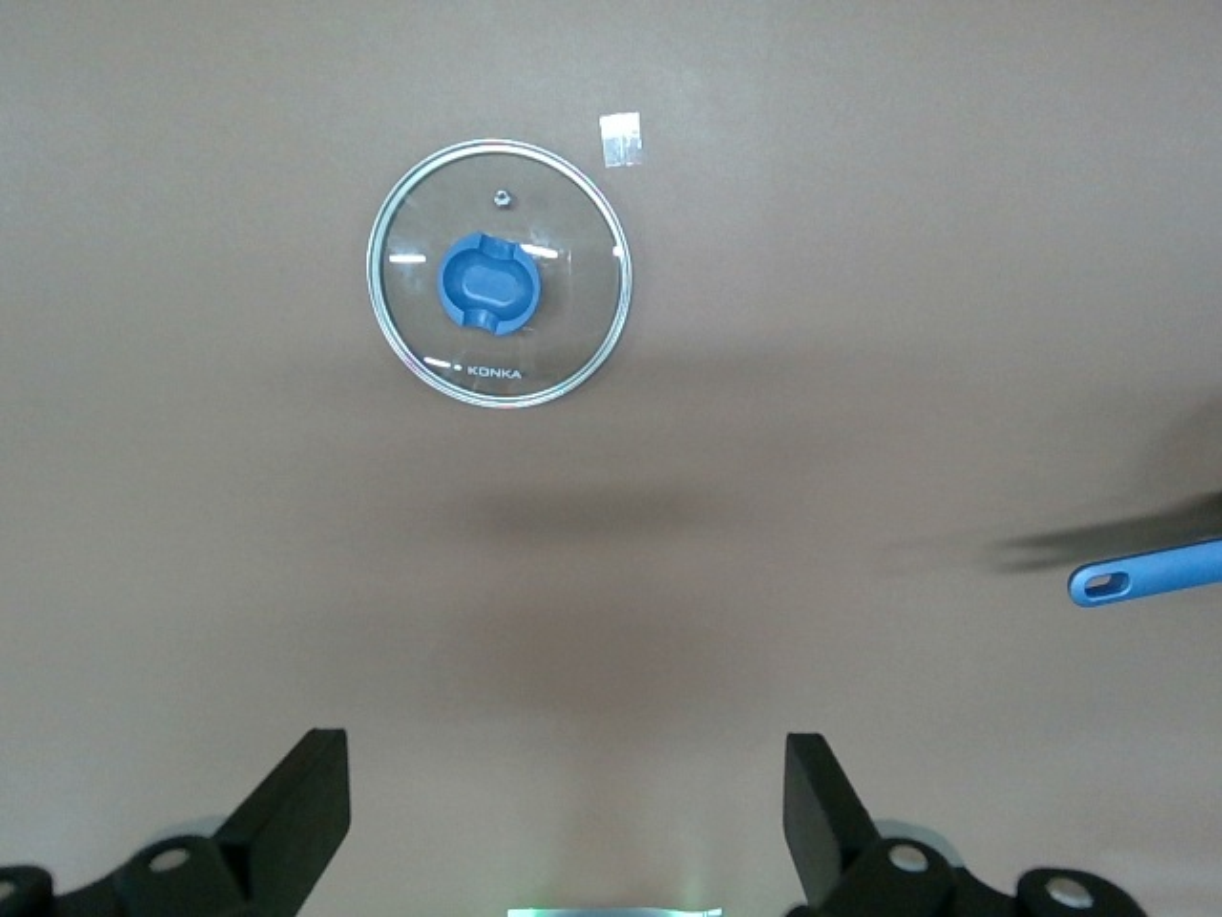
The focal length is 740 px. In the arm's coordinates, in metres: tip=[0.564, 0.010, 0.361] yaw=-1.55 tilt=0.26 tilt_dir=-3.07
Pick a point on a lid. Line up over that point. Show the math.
Lid: pixel (501, 272)
Spot straight below the gripper: (593, 376)
Gap right in the picture ≈ -0.052 m
Gap up in the picture ≈ 0.074 m
Picture right, in the arm's axes = (cos(yaw), sin(yaw)) = (cos(-1.55), sin(-1.55)) = (0.021, -1.000)
Picture up, in the arm's axes = (-sin(yaw), cos(yaw)) = (1.000, 0.021)
Move = gap right × picture right + gap up × picture up = -0.052 × (0.021, -1.000) + 0.074 × (1.000, 0.021) = (0.073, 0.054) m
Target = tip + move = (0.564, 0.010) + (0.073, 0.054) = (0.637, 0.064) m
Distance to move = √(0.073² + 0.054²) = 0.091 m
Lined up before moving (within 0.02 m)? 0.091 ≥ 0.02, so no
